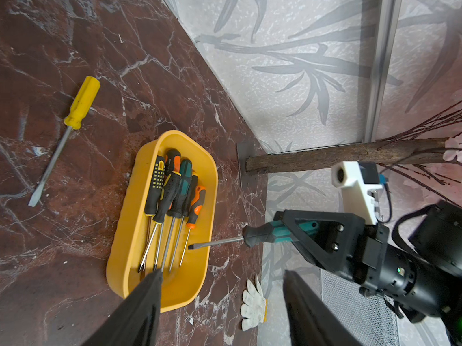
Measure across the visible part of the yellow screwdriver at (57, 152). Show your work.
Physical span ~ 15.9 cm
Endpoints: (30, 206), (95, 78)
Span in pixels = sqrt((95 - 30)**2 + (206 - 78)**2) = 144 px
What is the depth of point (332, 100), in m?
0.623
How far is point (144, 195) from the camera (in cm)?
25.0
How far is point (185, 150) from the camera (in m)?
0.368
